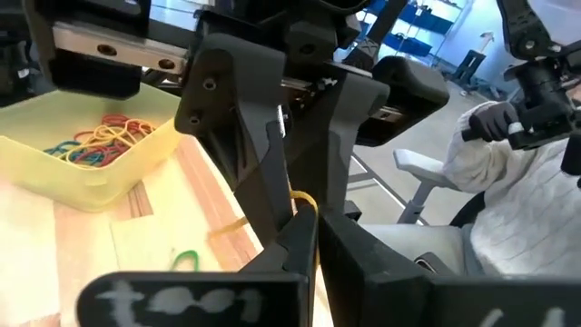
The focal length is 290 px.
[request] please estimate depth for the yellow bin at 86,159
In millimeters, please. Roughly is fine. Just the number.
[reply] 346
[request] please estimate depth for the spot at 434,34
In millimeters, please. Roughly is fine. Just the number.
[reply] 3716
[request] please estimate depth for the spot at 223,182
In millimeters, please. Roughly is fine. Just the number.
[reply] 407
